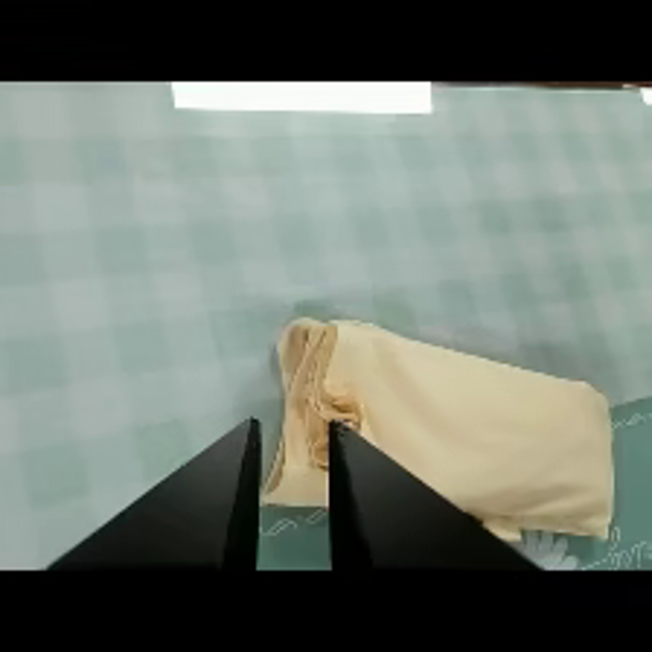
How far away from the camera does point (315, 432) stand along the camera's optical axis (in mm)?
519

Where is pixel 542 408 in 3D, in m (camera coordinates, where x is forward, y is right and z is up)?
(0.587, 0.201, -0.060)

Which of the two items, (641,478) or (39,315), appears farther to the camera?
(641,478)

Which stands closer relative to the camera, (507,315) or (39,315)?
(39,315)

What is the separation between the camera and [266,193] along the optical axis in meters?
0.60

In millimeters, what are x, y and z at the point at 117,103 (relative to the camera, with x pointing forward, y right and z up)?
(567, -151, 190)

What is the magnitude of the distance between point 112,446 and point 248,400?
0.361 ft

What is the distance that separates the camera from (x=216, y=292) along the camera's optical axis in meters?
0.56

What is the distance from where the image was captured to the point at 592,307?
0.73m

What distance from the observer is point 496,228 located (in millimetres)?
708

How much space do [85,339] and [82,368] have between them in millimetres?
22

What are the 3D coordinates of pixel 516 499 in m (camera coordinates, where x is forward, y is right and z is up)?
(0.564, 0.171, -0.131)

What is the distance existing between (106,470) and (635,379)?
54.8 cm

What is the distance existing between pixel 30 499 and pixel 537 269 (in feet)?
1.71

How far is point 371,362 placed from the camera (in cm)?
53.9

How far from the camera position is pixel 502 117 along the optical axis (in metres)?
0.76

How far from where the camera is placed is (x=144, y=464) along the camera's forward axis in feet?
1.64

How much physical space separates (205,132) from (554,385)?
370 mm

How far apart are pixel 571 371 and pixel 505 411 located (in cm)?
16.6

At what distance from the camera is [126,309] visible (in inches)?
20.62
